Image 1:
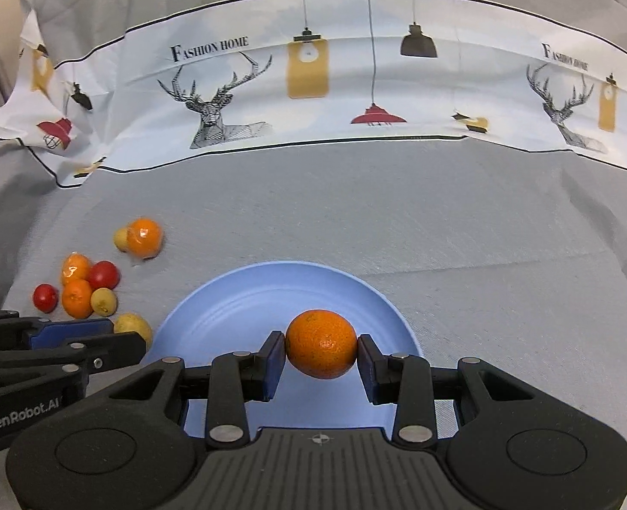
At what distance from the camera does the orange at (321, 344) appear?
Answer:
5.2in
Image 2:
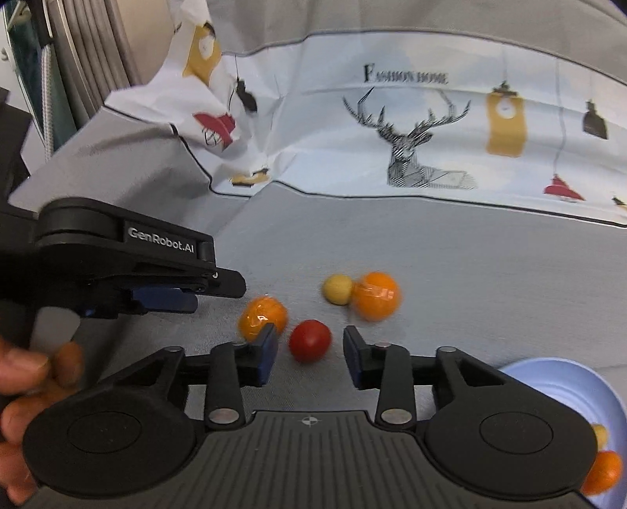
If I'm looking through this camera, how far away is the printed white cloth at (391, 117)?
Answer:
15.2in
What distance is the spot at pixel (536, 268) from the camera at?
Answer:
9.3in
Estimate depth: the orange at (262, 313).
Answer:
8.7in
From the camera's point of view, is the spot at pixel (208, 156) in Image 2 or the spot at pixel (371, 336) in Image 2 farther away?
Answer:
the spot at pixel (208, 156) in Image 2
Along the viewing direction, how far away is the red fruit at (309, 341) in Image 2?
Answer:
8.2in
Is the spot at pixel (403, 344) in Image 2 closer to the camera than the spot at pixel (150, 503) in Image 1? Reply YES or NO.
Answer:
NO
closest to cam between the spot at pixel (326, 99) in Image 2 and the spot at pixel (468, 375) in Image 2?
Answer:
the spot at pixel (468, 375) in Image 2
